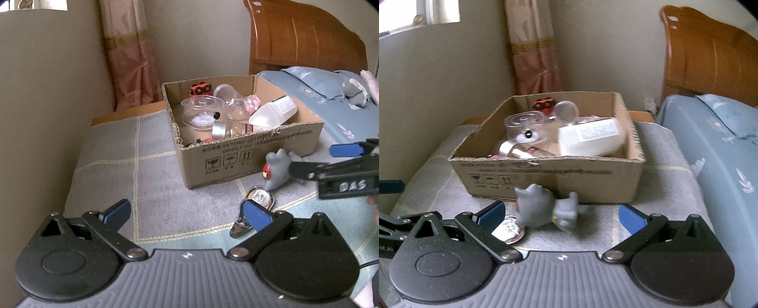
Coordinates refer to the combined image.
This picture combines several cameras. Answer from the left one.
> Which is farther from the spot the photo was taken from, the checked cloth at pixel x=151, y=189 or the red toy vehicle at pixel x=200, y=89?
red toy vehicle
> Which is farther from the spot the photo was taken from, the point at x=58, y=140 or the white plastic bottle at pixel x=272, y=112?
point at x=58, y=140
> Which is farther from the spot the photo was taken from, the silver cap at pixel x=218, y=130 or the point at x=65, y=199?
point at x=65, y=199
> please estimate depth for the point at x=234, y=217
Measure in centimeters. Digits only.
21.5
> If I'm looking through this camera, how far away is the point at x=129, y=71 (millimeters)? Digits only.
799
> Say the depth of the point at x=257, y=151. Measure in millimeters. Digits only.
230
